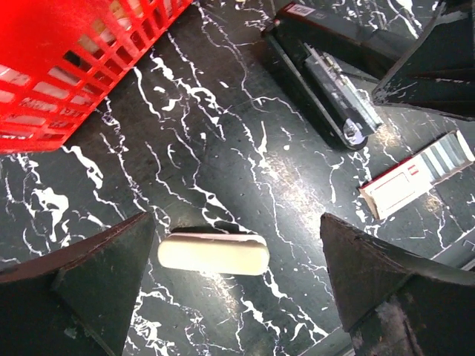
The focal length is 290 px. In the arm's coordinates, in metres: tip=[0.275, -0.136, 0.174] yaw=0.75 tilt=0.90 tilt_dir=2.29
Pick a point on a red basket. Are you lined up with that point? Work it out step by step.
Red basket: at (68, 50)
Where the gripper would land, going straight down: (230, 203)
Gap right in the picture ≈ -0.116 m
Gap up in the picture ≈ 0.109 m
Picture right, in the arm's axes = (cos(yaw), sin(yaw)) = (cos(0.75), sin(0.75)) = (0.732, 0.682)
Picture up, in the arm's axes = (-sin(yaw), cos(yaw)) = (-0.682, 0.732)
Move = gap right · picture right + gap up · picture up = -0.116 · (0.732, 0.682) + 0.109 · (-0.682, 0.732) = (-0.159, 0.001) m
New position = tip + move = (0.275, -0.136) + (-0.159, 0.001) = (0.116, -0.135) m
Distance to move = √((-0.159)² + 0.001²) = 0.159 m
Lined up (within 0.02 m)? 0.159 ≥ 0.02, so no
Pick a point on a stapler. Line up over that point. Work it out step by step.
Stapler: at (306, 35)
Where the gripper would land, going straight down: (230, 203)
Gap right in the picture ≈ 0.060 m
Gap up in the picture ≈ 0.146 m
Picture right, in the arm's axes = (cos(yaw), sin(yaw)) = (cos(0.75), sin(0.75)) = (0.732, 0.682)
Picture up, in the arm's axes = (-sin(yaw), cos(yaw)) = (-0.682, 0.732)
Move = gap right · picture right + gap up · picture up = 0.060 · (0.732, 0.682) + 0.146 · (-0.682, 0.732) = (-0.056, 0.148) m
New position = tip + move = (0.275, -0.136) + (-0.056, 0.148) = (0.219, 0.012) m
Distance to move = √((-0.056)² + 0.148²) = 0.158 m
Lined up before moving (within 0.02 m)? 0.158 ≥ 0.02, so no
